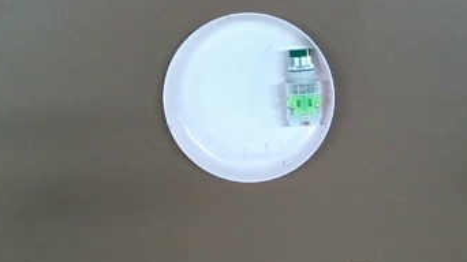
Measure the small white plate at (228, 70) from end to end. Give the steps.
Physical span ≈ 18.5 cm
Endpoints: (168, 124), (330, 70)
Span in pixels = √((330 − 168)² + (124 − 70)²) = 171 px
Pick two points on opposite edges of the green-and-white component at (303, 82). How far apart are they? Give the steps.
Physical span ≈ 8.0 cm
Endpoints: (303, 49), (303, 124)
Span in pixels = 124 − 49 = 75 px
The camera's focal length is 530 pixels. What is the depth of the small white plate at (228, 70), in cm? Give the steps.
Distance from the camera = focal length × physical span ÷ span in pixels = 530 × 18.5 ÷ 171 = 57.3 cm
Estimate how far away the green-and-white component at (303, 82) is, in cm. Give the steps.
Distance from the camera = focal length × physical span ÷ span in pixels = 530 × 8.0 ÷ 75 = 56.5 cm
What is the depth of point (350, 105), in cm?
57.9
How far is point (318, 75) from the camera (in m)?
0.566
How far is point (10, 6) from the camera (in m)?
0.589
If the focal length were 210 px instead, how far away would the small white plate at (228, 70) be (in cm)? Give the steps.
Distance from the camera = focal length × physical span ÷ span in pixels = 210 × 18.5 ÷ 171 = 22.7 cm
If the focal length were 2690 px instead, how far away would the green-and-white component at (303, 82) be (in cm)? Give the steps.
Distance from the camera = focal length × physical span ÷ span in pixels = 2690 × 8.0 ÷ 75 = 286.9 cm
